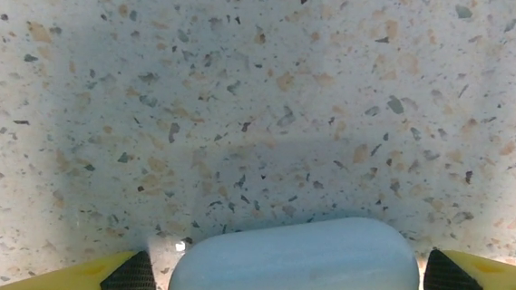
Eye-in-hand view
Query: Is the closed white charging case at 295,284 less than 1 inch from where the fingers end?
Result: yes
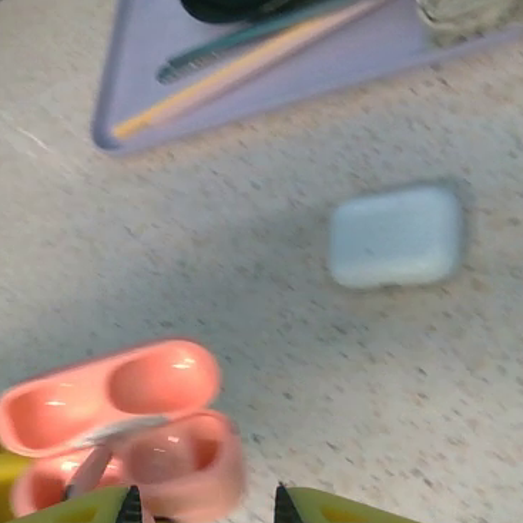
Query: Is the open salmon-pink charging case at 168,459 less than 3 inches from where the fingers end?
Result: yes
